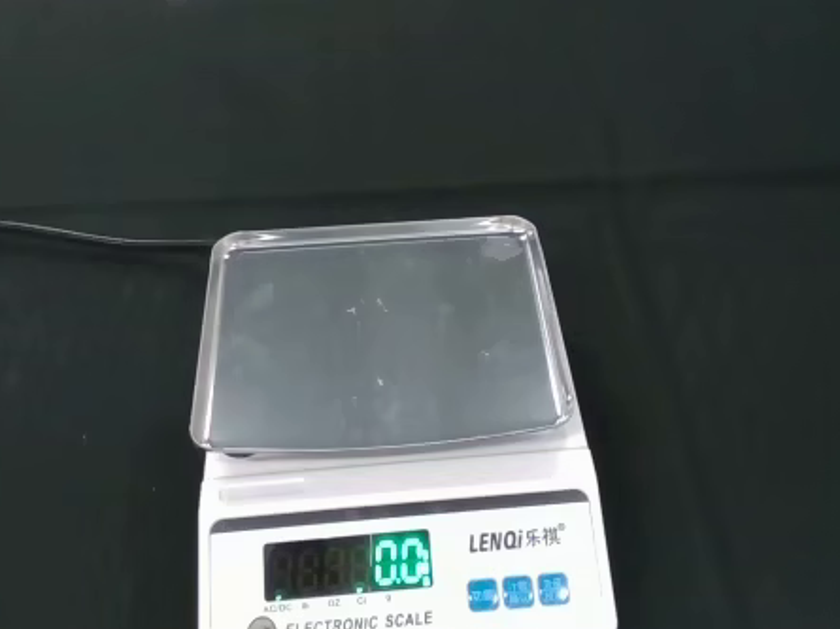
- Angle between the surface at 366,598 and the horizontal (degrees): 25 degrees
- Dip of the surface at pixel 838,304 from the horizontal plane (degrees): 0 degrees
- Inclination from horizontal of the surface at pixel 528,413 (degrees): 3 degrees
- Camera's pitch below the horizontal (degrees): 45 degrees
